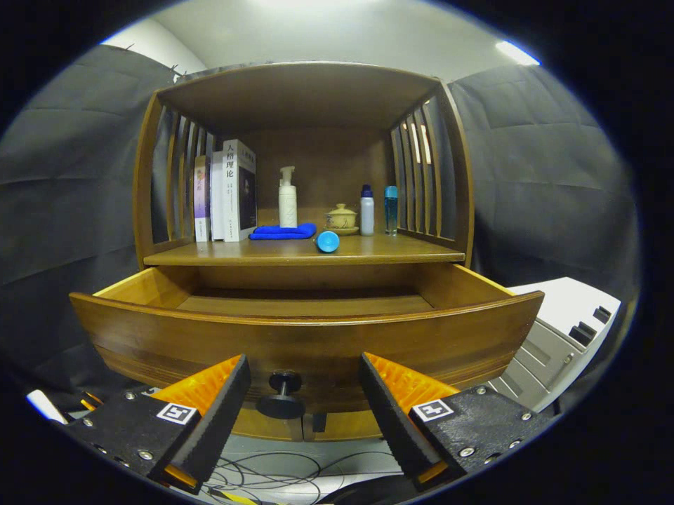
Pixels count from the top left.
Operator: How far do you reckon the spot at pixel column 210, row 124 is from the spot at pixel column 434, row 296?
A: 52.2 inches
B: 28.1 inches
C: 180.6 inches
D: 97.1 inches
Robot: B: 28.1 inches
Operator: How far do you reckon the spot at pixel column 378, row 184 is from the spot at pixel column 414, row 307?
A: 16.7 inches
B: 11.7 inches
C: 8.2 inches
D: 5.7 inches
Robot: A: 16.7 inches
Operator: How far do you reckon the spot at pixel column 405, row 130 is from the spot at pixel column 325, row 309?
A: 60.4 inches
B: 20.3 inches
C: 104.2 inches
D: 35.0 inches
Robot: B: 20.3 inches
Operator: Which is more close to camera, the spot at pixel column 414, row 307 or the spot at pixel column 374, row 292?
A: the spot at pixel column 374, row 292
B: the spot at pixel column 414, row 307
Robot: B: the spot at pixel column 414, row 307
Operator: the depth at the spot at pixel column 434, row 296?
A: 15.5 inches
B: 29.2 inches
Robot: A: 15.5 inches
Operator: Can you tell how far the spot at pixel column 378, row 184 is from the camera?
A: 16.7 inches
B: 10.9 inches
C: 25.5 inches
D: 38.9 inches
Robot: C: 25.5 inches
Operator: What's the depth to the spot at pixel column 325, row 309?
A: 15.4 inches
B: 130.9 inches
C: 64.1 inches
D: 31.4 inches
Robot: A: 15.4 inches
